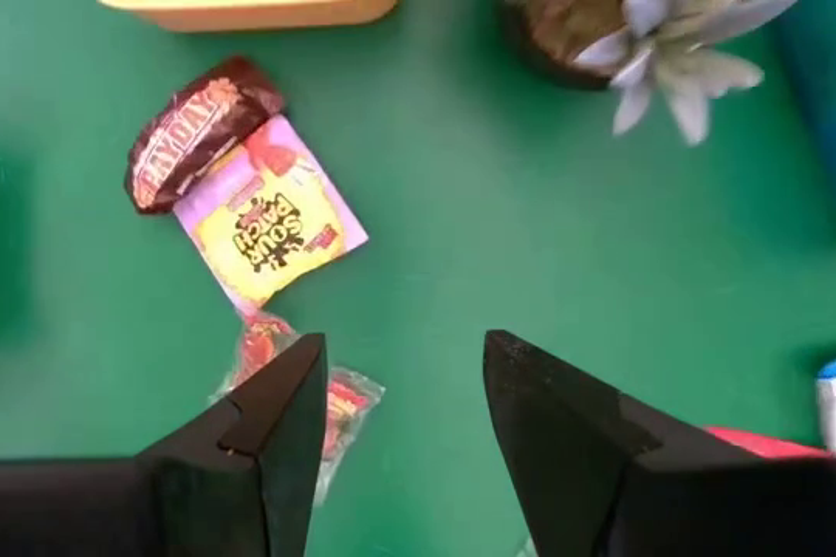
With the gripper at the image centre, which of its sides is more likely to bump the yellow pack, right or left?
Left.
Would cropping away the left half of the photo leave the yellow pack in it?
No.
